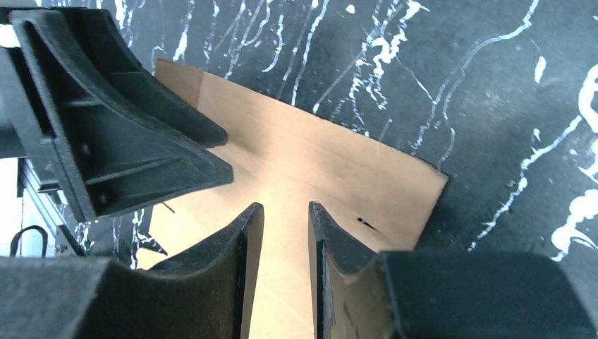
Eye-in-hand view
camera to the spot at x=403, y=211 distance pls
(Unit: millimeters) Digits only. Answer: 171
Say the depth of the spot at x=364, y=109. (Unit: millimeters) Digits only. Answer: 180
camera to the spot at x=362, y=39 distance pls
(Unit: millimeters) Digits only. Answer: 177
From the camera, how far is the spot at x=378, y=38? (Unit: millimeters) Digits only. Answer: 171
